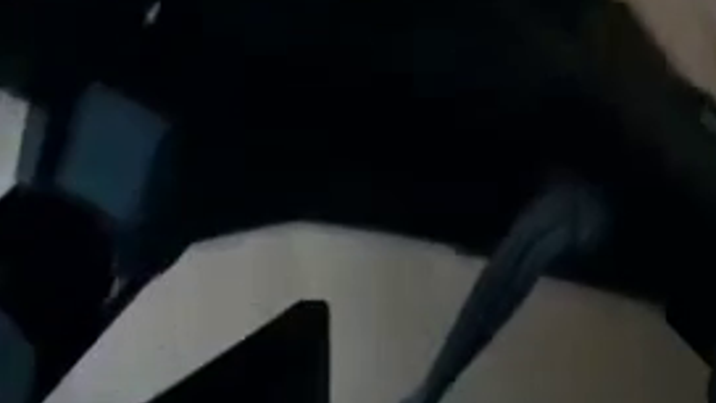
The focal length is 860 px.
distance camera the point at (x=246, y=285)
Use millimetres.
256
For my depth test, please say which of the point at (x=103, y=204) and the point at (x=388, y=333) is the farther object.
point at (x=388, y=333)
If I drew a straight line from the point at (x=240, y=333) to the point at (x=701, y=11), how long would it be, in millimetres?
156
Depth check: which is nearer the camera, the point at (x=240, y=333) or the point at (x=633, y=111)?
point at (x=633, y=111)
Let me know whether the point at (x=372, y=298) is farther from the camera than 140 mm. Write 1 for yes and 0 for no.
1
